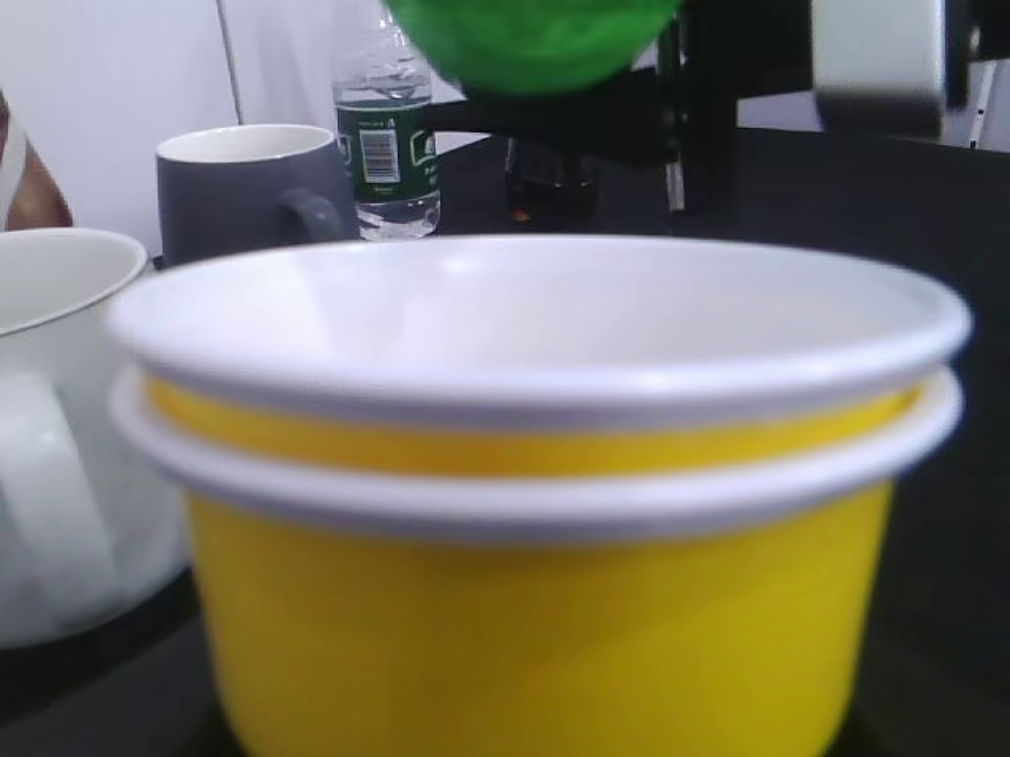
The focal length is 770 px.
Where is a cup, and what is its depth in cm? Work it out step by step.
Location: (258, 185)
Edges: (160, 202), (345, 174)
Size in the image = sqrt((345 - 160)^2 + (202 - 174)^2) = 187 px
True size: about 7.3 cm
Distance = focal length * true size / size in the image = 770 * 7.3 / 187 = 30.1 cm
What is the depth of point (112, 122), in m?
0.412
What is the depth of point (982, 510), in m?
0.238
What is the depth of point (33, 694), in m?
0.180
